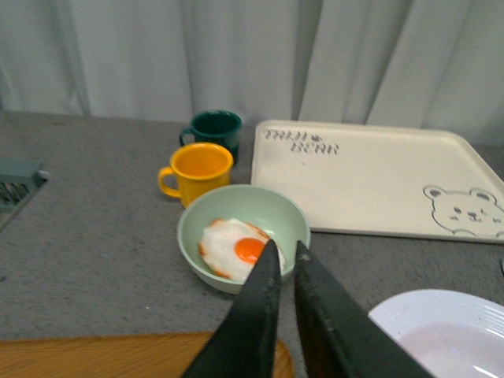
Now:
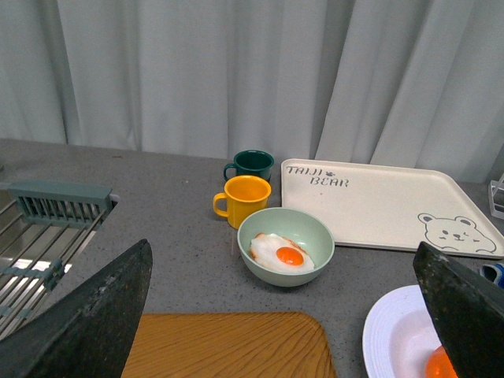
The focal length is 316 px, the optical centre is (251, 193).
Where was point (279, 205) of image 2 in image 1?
[248, 179]
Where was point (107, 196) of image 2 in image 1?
[35, 173]
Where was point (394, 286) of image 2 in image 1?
[391, 287]
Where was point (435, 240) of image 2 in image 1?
[444, 221]
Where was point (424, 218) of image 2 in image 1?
[431, 192]
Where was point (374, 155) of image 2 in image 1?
[371, 114]
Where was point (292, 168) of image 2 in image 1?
[270, 131]
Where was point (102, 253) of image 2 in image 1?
[11, 249]
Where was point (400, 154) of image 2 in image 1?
[402, 112]
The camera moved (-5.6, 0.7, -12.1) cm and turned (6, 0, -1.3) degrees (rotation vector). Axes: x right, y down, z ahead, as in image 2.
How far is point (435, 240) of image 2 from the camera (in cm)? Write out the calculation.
Same point in image 1: (444, 221)
Lens distortion: small
Corrected for the turn = (444, 221) rotated by (-6, 0, 1.3) degrees = (446, 259)
Disparity in y = 259 - 240 = 19 px
Pixels from centre = 259 - 193 = 66 px
Depth = (focal length × move down - pixels from centre × move ahead) / disparity = (316 × 0.7 - 66 × (-12.1)) / 19 = (221.2 - (-798.6)) / 19 = 1019.8 / 19 = 53.7 cm
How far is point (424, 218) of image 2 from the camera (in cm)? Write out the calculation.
Same point in image 1: (431, 192)
Lens distortion: small
Corrected for the turn = (431, 192) rotated by (-6, 0, 1.3) degrees = (432, 229)
Disparity in y = 229 - 218 = 11 px
Pixels from centre = 229 - 193 = 36 px
Depth = (focal length × move down - pixels from centre × move ahead) / disparity = (316 × 0.7 - 36 × (-12.1)) / 11 = (221.2 - (-435.6)) / 11 = 656.8 / 11 = 59.7 cm
